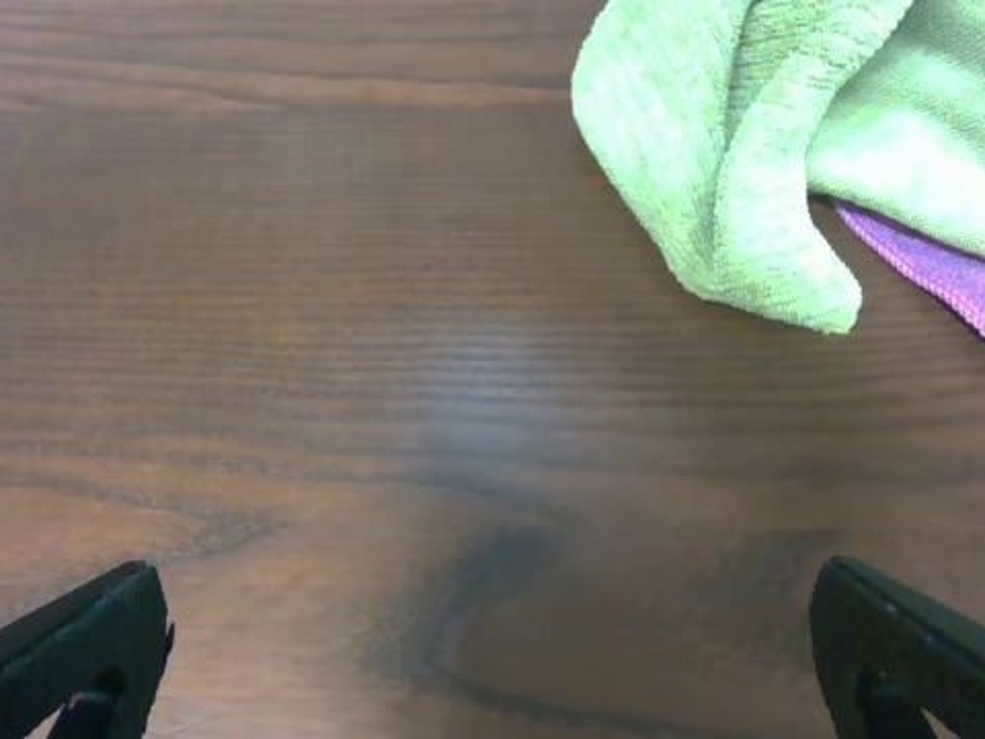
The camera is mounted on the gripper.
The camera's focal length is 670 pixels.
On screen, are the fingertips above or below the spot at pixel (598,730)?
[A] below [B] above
B
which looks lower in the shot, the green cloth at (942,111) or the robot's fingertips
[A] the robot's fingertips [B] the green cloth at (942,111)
A
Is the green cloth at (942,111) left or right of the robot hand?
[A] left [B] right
B
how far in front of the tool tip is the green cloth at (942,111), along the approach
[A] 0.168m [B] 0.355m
A
